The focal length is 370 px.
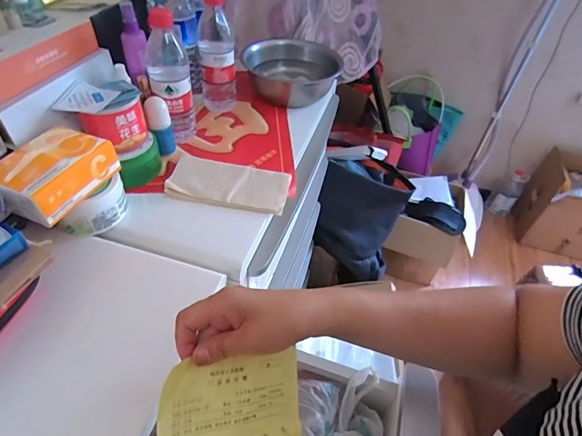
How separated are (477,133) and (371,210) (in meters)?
1.011

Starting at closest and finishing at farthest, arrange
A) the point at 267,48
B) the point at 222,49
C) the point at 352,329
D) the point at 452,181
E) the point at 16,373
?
1. the point at 352,329
2. the point at 16,373
3. the point at 222,49
4. the point at 267,48
5. the point at 452,181

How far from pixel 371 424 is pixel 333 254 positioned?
86.0cm

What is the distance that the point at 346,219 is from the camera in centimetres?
116.8

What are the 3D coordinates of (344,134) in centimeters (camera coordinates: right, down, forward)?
(21.6, -33.9, 151.4)

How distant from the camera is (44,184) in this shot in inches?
15.58

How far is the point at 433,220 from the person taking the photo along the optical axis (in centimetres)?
143.3

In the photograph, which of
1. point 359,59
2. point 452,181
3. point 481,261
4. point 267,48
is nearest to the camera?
point 267,48

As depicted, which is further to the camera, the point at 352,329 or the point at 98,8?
the point at 98,8

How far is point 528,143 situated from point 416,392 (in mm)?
1606

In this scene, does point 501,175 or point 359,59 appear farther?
point 501,175

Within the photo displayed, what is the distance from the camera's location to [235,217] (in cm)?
54.0

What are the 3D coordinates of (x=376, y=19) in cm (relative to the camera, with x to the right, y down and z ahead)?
(23.9, -55.5, 104.2)

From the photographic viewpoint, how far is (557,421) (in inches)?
9.21

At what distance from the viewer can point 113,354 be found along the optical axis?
43.1cm

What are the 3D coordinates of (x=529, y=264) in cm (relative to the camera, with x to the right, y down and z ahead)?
(120.1, 23.2, 188.0)

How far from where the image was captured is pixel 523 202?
1.807 m

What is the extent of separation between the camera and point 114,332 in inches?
17.37

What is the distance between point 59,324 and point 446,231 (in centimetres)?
129.2

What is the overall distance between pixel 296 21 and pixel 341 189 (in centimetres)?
48.5

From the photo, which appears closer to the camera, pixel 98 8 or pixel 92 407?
pixel 92 407

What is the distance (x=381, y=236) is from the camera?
126.6cm

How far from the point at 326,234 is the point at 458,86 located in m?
1.000
